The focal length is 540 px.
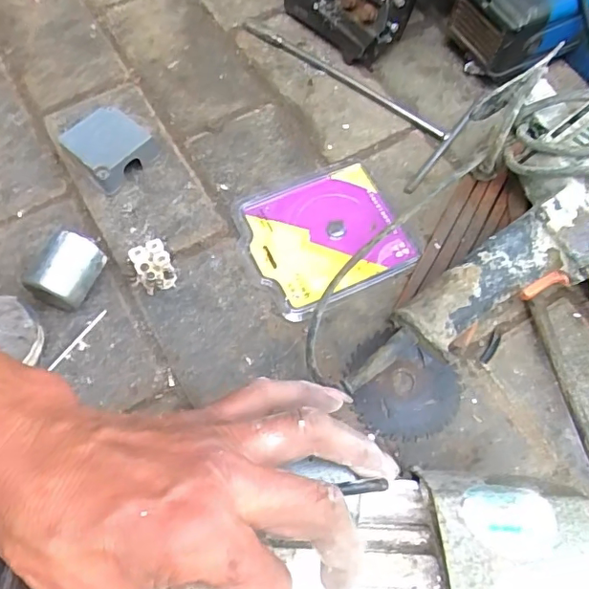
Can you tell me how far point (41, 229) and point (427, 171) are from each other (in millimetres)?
414

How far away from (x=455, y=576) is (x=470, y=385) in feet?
0.793

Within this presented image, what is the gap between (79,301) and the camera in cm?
49.6

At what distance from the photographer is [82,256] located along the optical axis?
19.07 inches

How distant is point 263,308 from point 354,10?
35.0 cm

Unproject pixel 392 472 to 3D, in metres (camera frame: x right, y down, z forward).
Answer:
(0.047, 0.086, 0.258)

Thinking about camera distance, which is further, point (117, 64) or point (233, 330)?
point (117, 64)

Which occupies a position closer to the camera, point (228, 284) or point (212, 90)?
point (228, 284)

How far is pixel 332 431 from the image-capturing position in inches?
9.34

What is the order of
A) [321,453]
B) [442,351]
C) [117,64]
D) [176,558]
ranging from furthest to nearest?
1. [117,64]
2. [442,351]
3. [321,453]
4. [176,558]

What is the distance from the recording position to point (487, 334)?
1.690 ft

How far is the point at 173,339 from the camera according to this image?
0.506 meters

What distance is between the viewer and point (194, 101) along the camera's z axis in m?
0.622

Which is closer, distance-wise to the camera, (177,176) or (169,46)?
(177,176)

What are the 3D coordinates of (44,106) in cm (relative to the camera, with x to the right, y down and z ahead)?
(-29.5, -22.2, 63.3)

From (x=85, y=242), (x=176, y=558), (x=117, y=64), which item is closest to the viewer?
(x=176, y=558)

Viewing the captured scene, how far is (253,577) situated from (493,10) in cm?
59.4

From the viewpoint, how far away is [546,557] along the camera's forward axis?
0.281 m

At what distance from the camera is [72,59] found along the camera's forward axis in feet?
2.141

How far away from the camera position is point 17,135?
2.000 feet

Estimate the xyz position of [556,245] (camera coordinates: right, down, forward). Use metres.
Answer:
(0.207, -0.039, 0.422)

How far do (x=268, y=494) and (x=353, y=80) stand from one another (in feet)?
1.804

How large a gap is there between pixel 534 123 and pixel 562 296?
0.573 ft
